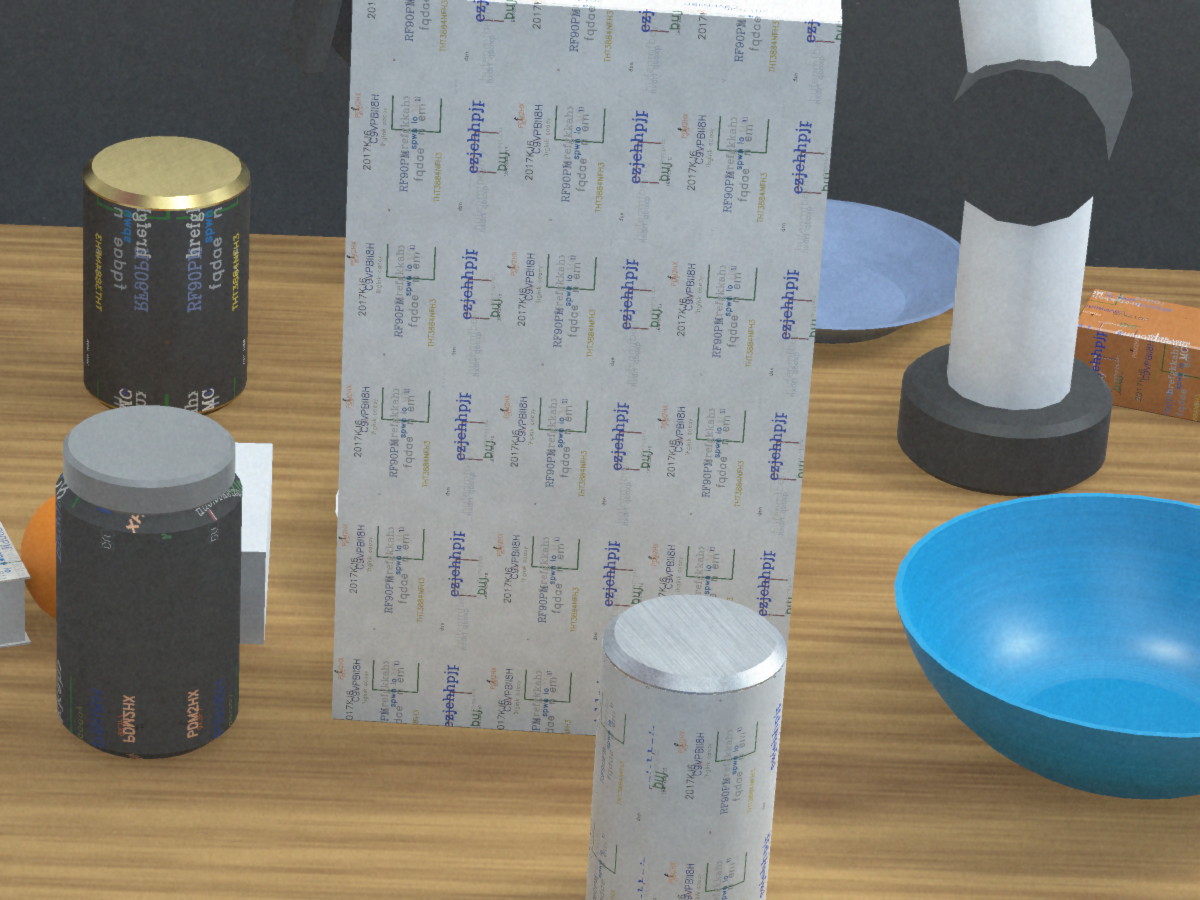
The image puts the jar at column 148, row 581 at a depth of 5.2ft.
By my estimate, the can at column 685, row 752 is 4.9ft from the camera.
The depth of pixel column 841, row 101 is 7.1ft.
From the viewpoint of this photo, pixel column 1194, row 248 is 7.2ft away.
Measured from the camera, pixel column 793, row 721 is 5.5ft away.
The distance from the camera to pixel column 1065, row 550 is 5.7ft.
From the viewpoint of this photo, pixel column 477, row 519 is 5.3ft away.
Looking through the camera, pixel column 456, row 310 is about 5.2ft away.
